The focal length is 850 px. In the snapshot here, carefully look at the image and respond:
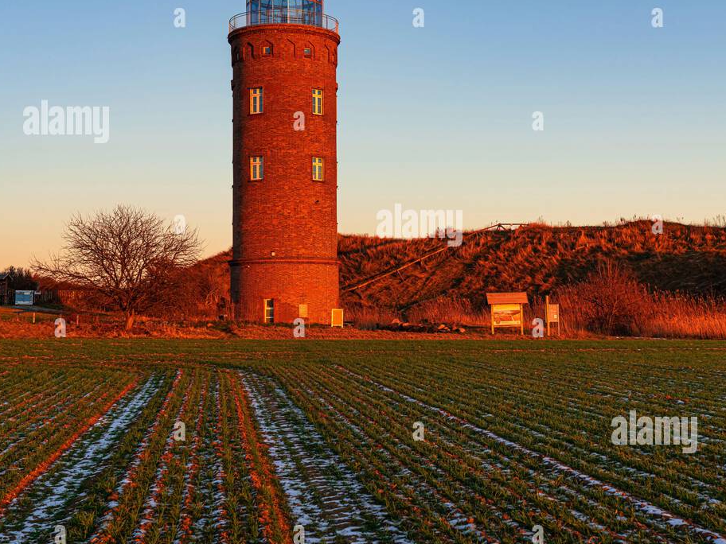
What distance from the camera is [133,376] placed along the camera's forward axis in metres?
21.2

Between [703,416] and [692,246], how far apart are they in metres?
58.2

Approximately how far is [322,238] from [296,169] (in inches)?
157

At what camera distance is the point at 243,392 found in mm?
17589

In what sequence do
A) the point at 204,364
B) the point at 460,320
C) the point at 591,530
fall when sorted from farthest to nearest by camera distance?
1. the point at 460,320
2. the point at 204,364
3. the point at 591,530

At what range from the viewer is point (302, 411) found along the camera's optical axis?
1444 cm

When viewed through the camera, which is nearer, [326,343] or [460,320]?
[326,343]

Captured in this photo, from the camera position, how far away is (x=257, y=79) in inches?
1818

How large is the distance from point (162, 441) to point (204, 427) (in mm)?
1423

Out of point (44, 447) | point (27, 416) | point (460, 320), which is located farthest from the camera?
point (460, 320)

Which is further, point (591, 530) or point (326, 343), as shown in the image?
point (326, 343)

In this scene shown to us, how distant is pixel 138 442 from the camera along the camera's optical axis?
452 inches

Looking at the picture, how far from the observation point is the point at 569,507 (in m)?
7.49

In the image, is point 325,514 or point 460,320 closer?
point 325,514

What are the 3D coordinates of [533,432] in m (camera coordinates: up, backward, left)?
(-2.23, -11.64, -2.37)

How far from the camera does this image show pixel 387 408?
1431cm

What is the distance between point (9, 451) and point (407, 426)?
5.23 metres

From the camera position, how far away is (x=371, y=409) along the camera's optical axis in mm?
14204

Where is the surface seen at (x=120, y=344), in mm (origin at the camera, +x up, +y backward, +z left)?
(-2881, -34313, 9574)

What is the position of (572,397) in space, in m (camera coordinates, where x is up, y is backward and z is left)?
(-2.34, -15.60, -3.91)

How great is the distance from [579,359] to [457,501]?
748 inches

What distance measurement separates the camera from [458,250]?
7651cm

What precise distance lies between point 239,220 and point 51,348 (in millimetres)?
17697
